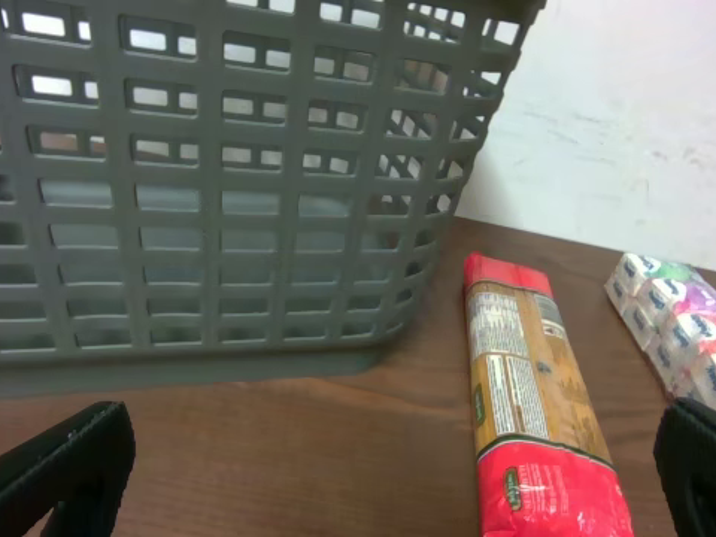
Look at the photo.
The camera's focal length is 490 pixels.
| closest to lens, the spot at [164, 291] or the spot at [706, 69] | the spot at [164, 291] |
| estimated depth of the spot at [673, 184] | 55 centimeters |
| the spot at [706, 94] depth value | 50 centimeters |
| shallower of the spot at [640, 475] and the spot at [466, 188] | the spot at [640, 475] |
| distance camera to the spot at [582, 313] | 46 centimeters |
